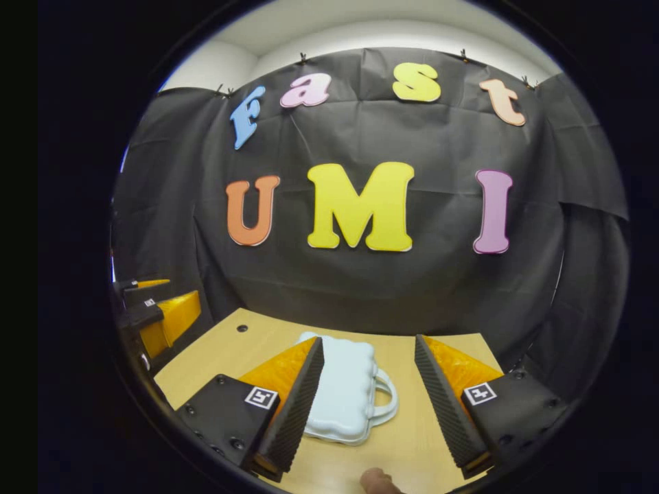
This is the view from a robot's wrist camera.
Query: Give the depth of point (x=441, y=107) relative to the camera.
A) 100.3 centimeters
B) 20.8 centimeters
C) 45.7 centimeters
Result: C) 45.7 centimeters
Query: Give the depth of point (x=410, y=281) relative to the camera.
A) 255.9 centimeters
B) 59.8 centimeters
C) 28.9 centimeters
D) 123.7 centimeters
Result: B) 59.8 centimeters
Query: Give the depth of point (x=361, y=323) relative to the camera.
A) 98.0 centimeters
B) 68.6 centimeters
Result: B) 68.6 centimeters
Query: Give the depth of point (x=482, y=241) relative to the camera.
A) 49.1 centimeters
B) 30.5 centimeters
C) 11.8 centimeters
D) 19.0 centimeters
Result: A) 49.1 centimeters
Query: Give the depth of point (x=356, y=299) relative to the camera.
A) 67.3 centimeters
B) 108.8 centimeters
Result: A) 67.3 centimeters
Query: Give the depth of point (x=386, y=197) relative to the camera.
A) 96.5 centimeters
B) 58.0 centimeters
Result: B) 58.0 centimeters
